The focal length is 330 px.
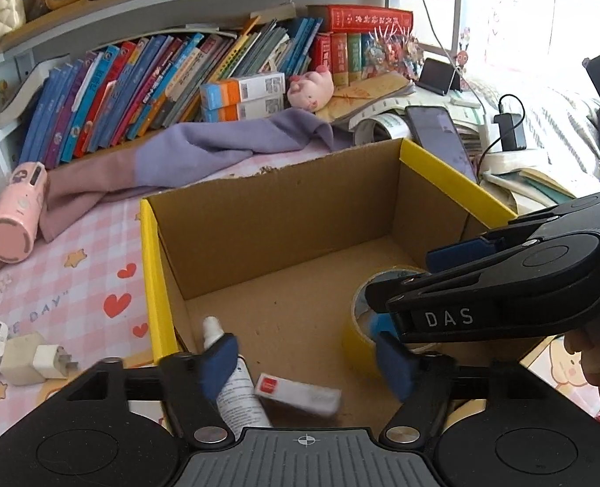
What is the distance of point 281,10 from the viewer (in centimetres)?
55.2

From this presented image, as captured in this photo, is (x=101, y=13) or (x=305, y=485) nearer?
(x=305, y=485)

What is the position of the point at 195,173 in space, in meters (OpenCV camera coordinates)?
(-0.158, -0.108, 0.476)

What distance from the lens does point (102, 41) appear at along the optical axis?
52.5cm

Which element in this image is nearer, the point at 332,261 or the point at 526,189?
the point at 332,261

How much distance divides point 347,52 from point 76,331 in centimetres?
71.0

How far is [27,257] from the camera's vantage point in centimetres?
36.3

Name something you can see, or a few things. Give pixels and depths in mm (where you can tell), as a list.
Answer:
- cardboard box (289, 224): 295 mm
- purple cloth (202, 154): 482 mm
- pink checked tabletop (78, 281): 324 mm
- white spray bottle (231, 378)
- pink bottle (16, 214)
- pink plush toy (311, 87): 535 mm

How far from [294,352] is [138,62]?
0.544m

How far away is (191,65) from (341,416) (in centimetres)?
58.9

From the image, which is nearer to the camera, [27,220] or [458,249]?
[458,249]

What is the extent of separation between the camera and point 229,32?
0.523 meters

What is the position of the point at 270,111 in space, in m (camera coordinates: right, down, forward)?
(-0.055, -0.243, 0.566)

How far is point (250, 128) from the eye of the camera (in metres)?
0.529

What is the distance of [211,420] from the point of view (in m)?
0.064

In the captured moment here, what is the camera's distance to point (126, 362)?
24.8cm

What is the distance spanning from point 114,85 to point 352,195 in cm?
47.8

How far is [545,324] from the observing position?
0.246 ft
